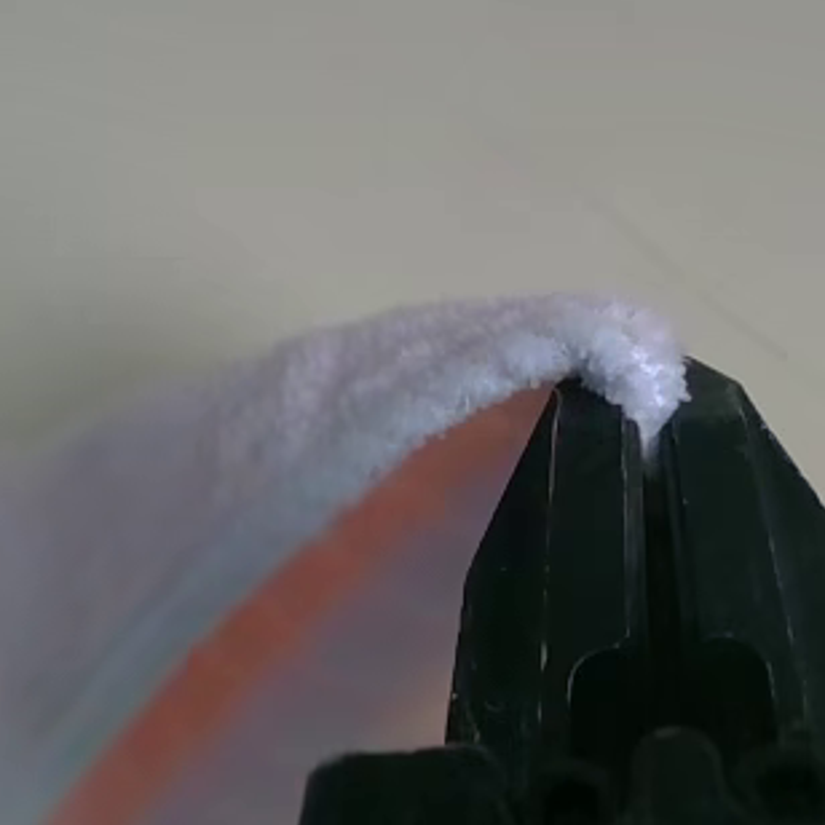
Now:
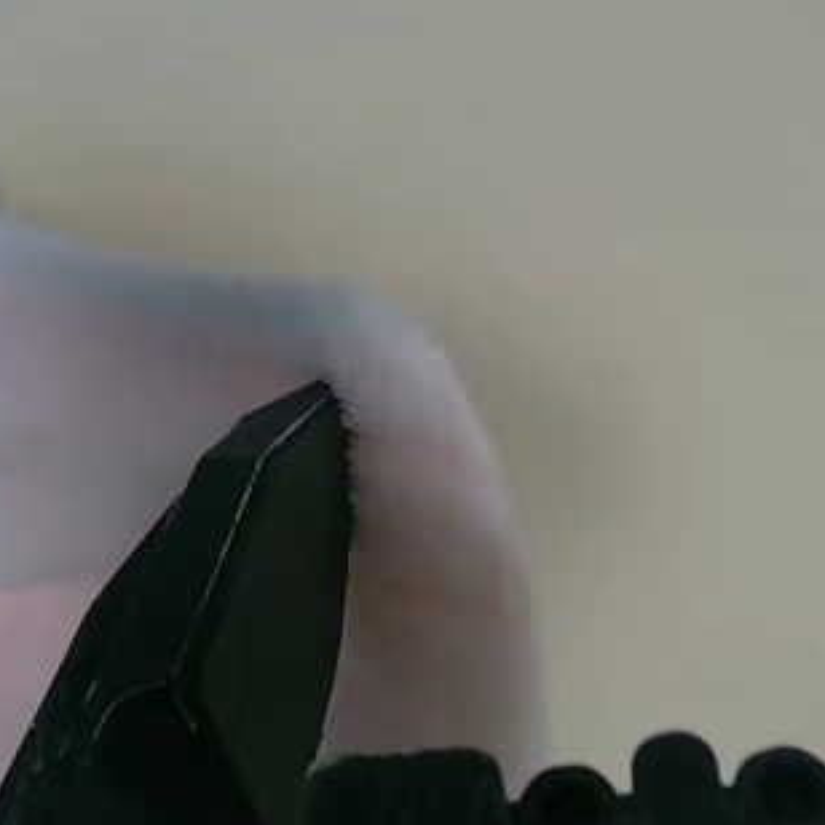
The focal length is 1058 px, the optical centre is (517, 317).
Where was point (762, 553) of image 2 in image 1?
out of view
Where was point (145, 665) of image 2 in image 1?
on the gripper
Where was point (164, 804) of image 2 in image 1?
on the gripper
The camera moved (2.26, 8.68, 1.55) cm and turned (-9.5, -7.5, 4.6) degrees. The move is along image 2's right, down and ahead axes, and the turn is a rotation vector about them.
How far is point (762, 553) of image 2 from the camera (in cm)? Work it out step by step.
In image 1: out of view, so can't triangulate
Estimated depth ≈ 26.1 cm
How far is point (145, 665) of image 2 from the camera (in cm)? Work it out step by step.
In image 1: it moves with the camera, so can't triangulate
Estimated depth ≈ 7.7 cm
